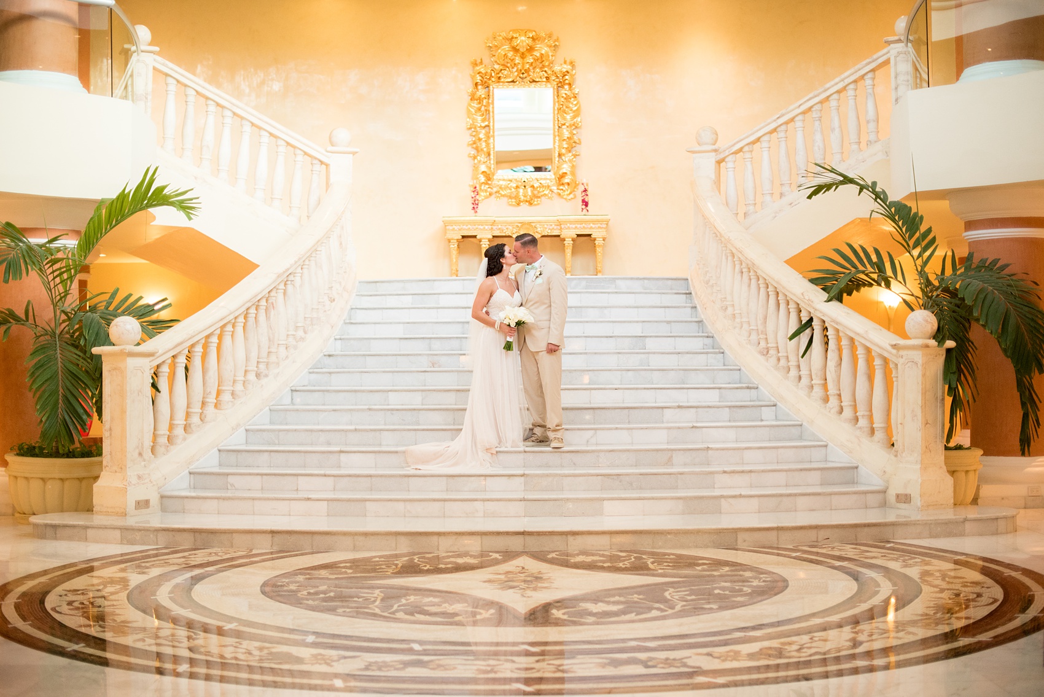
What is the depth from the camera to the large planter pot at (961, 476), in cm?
637.5
